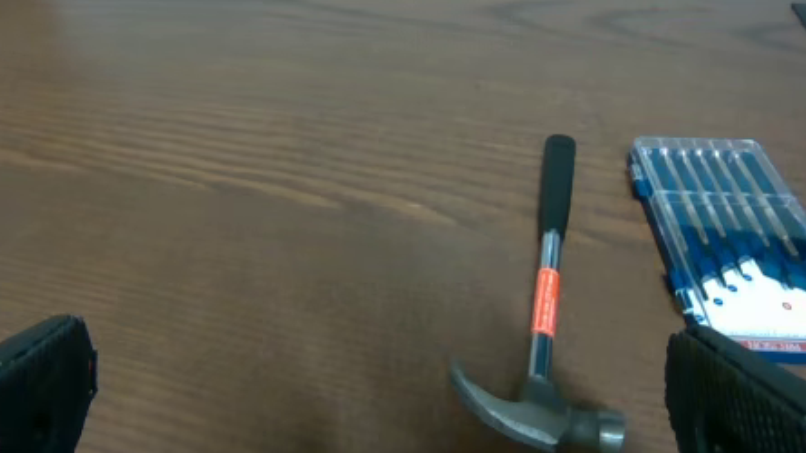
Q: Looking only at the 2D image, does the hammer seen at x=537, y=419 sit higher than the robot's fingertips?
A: no
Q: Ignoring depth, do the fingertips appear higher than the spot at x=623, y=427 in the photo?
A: yes
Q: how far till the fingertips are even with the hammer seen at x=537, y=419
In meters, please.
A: 0.076 m
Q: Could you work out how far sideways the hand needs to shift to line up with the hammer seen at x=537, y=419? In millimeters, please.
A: 56 mm to the right
